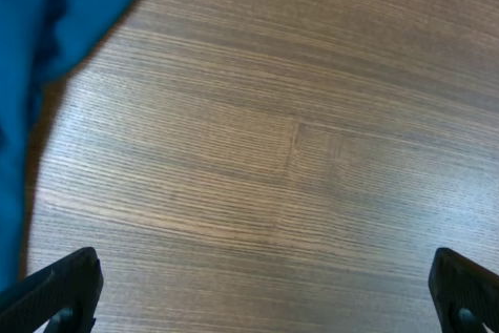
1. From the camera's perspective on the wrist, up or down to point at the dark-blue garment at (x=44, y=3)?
Up.
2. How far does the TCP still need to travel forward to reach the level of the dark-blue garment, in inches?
6.0 in.
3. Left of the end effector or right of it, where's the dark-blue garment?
Left.
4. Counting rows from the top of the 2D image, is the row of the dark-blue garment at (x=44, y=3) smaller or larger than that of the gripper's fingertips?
Smaller.
